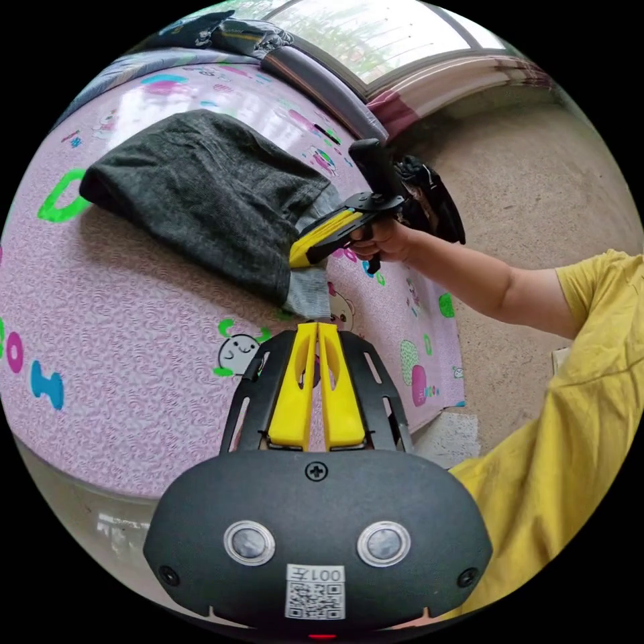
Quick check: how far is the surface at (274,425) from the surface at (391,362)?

0.323 m

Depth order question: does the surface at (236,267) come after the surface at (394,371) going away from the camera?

no

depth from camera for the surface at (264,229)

0.171 m

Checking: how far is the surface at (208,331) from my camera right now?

0.130 m

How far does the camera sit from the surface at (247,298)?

0.161 m

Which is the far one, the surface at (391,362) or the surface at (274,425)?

the surface at (391,362)

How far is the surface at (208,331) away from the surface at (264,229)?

0.114 m

